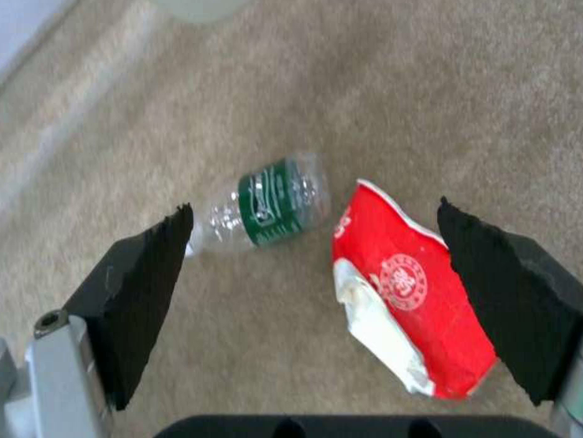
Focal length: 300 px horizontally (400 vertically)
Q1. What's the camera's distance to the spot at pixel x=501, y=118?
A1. 0.301 m.

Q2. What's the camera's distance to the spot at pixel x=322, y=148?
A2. 0.355 m.

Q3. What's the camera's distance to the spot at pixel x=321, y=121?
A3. 0.363 m.

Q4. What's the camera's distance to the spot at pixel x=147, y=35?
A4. 0.523 m.

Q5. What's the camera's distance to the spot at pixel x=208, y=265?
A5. 0.403 m.

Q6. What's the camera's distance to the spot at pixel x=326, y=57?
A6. 0.381 m.

